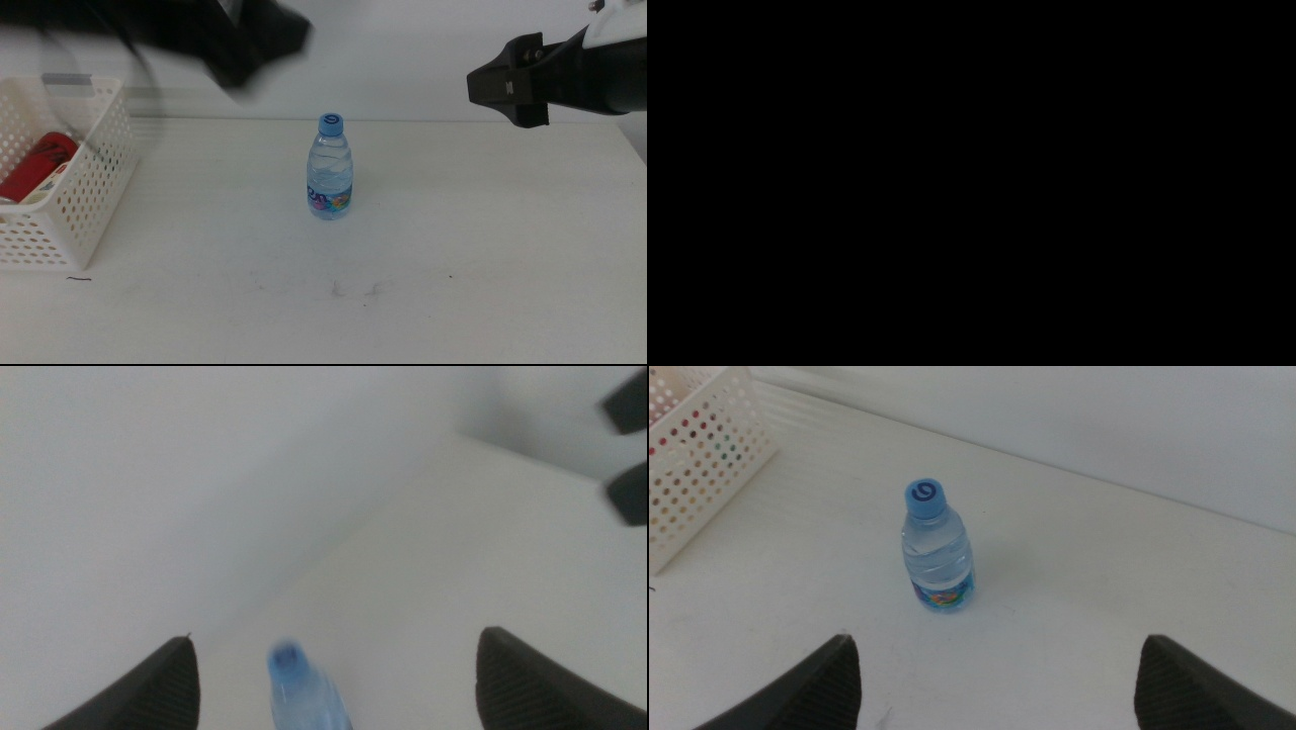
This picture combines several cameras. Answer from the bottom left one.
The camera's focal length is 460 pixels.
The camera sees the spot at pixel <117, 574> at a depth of 19.2 inches.
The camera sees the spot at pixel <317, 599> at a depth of 24.5 inches.
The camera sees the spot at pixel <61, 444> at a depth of 15.9 inches.
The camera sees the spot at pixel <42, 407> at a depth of 15.1 inches.
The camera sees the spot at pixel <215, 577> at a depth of 22.8 inches.
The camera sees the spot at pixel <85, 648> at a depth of 19.6 inches.
